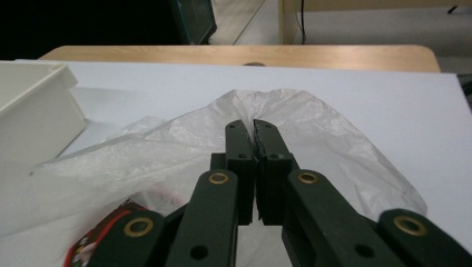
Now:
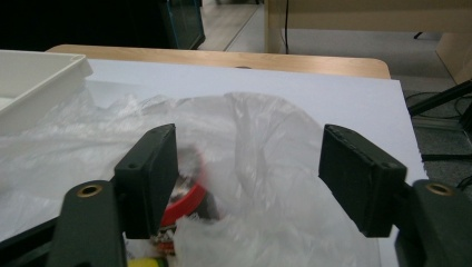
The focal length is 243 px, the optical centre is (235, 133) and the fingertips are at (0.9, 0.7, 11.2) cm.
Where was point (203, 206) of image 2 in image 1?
out of view
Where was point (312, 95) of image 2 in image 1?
[340, 98]
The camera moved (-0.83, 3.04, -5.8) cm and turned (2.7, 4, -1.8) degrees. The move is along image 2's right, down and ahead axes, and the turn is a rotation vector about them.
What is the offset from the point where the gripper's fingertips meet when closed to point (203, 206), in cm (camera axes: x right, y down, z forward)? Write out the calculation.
In image 1: out of view, so can't triangulate
Estimated depth: about 16.1 cm
Right of the camera = (x - centre x) * depth / focal length = (203 - 235) * 16.1 / 243 = -2.1 cm
Down from the camera = (y - centre y) * depth / focal length = (206 - 133) * 16.1 / 243 = 4.8 cm
Offset = (right, down, depth) - fingertips = (-2.1, 4.8, 16.1) - (0.9, 0.7, 11.2) = (-3.0, 4.1, 4.9) cm
Between the fingers? no
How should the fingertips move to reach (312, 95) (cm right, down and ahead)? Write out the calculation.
In image 1: (340, 98)
Lens distortion: small
Corrected for the turn = (340, 98) rotated by (-2.7, -4, 1.8) degrees = (321, 113)
Shift in y = 113 - 95 = 18 px
Pixels from centre = 113 - 133 = -20 px
Depth = (focal length * move down - pixels from centre * move ahead) / shift = (243 * 3.04 - (-20) * (-5.8)) / 18 = (738.72 - 116) / 18 = 622.72 / 18 = 34.6 cm
Right of the camera = (x - centre x) * depth / focal length = (312 - 235) * 34.6 / 243 = 11.0 cm
Down from the camera = (y - centre y) * depth / focal length = (95 - 133) * 34.6 / 243 = -5.4 cm
Offset = (right, down, depth) - fingertips = (11.0, -5.4, 34.6) - (0.9, 0.7, 11.2) = (10.1, -6.1, 23.4) cm
Between the fingers? no
